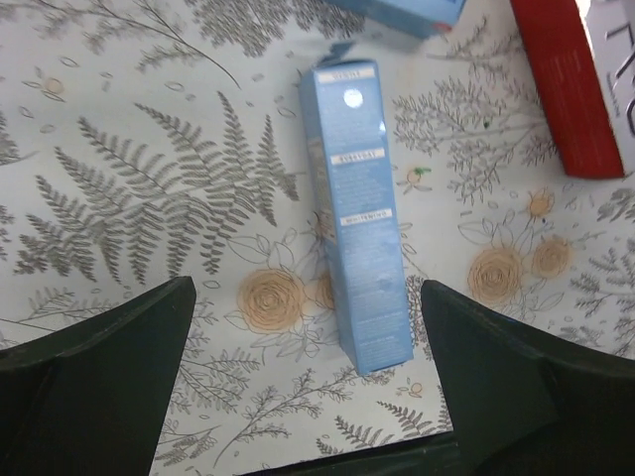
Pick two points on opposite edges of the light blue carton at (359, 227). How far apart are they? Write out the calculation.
Actual size: about 15.6 cm
Opposite edges: (336, 63), (380, 369)
Size in pixels = sqrt((380 - 336)^2 + (369 - 63)^2) = 309 px
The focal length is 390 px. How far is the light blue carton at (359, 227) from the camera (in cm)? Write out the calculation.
Distance = focal length * actual size / size in pixels = 390 * 15.6 / 309 = 19.7 cm
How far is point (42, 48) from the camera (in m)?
0.189
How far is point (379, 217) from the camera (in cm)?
19.5
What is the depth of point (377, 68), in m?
0.182
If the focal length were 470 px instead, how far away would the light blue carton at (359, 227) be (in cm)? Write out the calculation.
Distance = focal length * actual size / size in pixels = 470 * 15.6 / 309 = 23.7 cm
